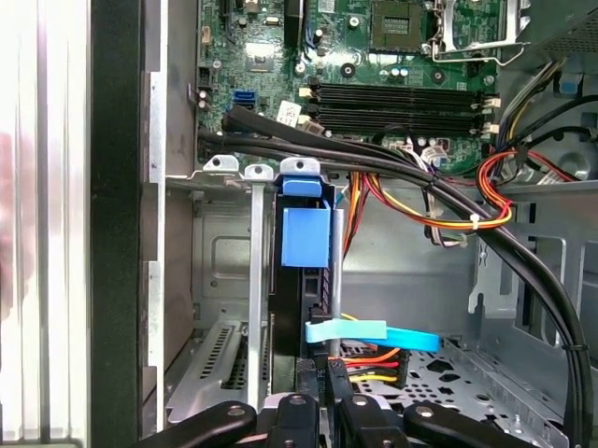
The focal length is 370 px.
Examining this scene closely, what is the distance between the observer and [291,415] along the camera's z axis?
103 millimetres

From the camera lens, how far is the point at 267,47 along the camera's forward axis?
0.969ft

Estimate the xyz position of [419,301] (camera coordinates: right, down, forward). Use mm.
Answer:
(108, 65, 331)

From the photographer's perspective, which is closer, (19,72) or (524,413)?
(524,413)

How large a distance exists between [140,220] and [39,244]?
0.232 m

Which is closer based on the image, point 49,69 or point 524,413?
point 524,413

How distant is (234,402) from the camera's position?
0.367 ft

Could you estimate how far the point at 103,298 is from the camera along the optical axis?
5.68 inches

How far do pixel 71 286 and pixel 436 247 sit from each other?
32.1cm

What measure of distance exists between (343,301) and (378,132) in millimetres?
147

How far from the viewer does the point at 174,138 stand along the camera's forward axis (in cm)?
23.7

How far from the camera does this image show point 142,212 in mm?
146

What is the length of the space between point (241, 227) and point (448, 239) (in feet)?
0.552

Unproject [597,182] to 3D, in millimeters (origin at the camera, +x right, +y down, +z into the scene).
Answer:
(164, -25, 201)

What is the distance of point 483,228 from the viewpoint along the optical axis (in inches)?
8.91

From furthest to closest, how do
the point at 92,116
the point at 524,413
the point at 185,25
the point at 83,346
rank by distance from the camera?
the point at 83,346, the point at 185,25, the point at 524,413, the point at 92,116

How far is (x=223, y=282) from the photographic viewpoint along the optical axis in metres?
0.318
